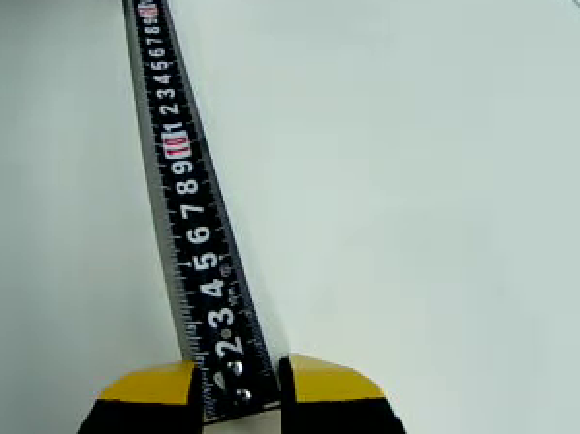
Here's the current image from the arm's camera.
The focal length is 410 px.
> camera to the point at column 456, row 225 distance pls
Approximately 16.7 cm
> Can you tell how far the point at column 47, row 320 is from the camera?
Approximately 13.3 cm
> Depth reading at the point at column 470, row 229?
Approximately 16.7 cm
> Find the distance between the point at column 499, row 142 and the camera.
Approximately 19.1 cm
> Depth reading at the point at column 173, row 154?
Approximately 15.6 cm
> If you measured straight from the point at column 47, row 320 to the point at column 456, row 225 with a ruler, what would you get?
Approximately 16.9 cm
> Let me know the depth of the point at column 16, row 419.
Approximately 11.4 cm
